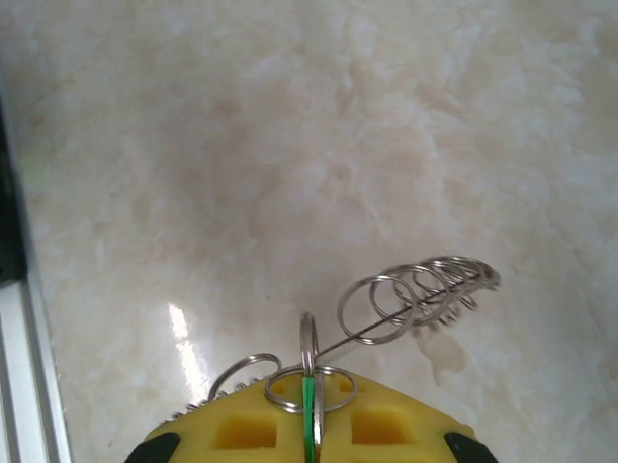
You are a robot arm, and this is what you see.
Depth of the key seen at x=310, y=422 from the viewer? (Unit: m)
0.074 metres.
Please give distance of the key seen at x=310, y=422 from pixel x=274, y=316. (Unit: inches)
8.7 inches.
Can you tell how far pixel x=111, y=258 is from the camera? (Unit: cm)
32.1 centimetres.
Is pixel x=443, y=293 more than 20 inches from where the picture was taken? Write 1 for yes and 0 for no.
0
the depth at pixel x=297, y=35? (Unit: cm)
35.1 centimetres.
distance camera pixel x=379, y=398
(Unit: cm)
7.4 centimetres.
